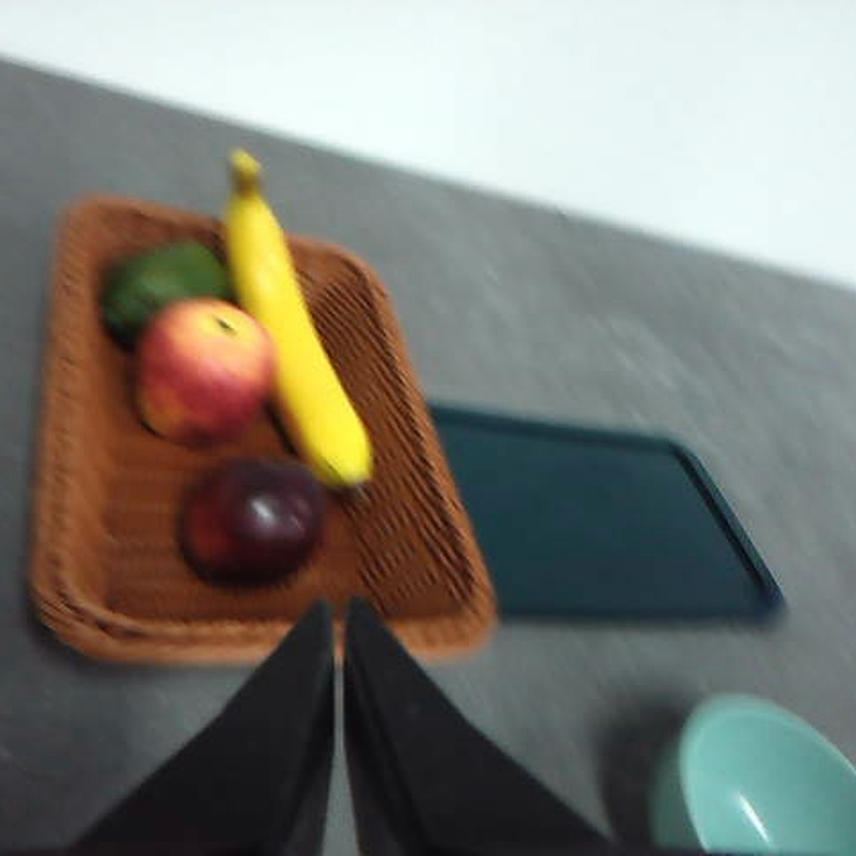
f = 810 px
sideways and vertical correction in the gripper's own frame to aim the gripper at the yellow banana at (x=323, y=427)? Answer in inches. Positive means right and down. [-0.4, 3.0]
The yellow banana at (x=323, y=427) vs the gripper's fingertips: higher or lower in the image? Higher
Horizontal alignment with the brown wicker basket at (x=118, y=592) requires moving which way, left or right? left
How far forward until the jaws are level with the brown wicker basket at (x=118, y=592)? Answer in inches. 7.9
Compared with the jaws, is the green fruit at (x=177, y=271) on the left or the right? left
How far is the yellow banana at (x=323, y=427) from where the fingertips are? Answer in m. 0.299
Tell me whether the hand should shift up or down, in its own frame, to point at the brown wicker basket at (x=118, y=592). down
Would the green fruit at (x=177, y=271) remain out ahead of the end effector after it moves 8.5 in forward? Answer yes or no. Yes
